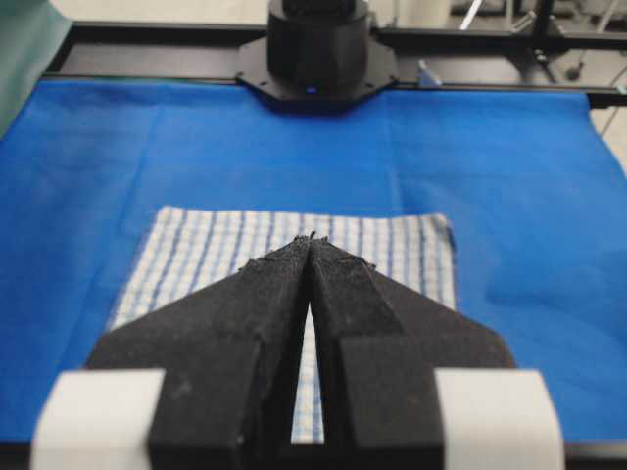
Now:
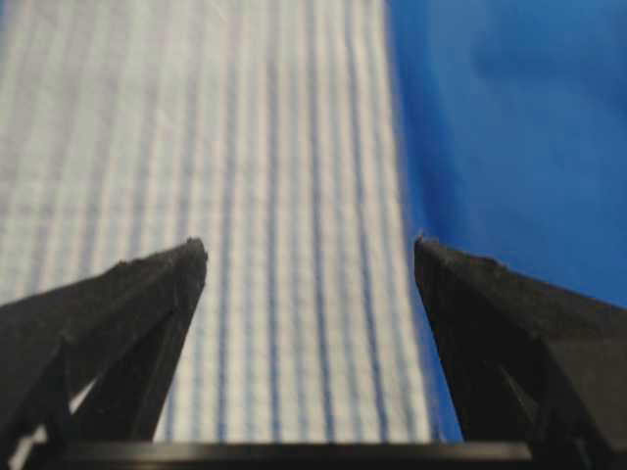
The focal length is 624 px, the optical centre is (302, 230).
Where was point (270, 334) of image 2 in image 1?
out of view
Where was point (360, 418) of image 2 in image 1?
out of view
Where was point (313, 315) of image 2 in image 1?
out of view
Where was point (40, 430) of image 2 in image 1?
on the gripper
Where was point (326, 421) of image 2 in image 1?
out of view
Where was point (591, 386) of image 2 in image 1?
on the gripper
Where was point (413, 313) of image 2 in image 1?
out of view
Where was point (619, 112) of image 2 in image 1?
out of view
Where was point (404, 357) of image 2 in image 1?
out of view
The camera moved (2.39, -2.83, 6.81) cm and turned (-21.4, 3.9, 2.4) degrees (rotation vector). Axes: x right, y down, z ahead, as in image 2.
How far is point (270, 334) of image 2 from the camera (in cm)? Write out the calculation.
In image 1: out of view, so can't triangulate
Depth ≈ 31.9 cm
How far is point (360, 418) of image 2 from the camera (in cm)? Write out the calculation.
In image 1: out of view, so can't triangulate
Depth ≈ 29.6 cm
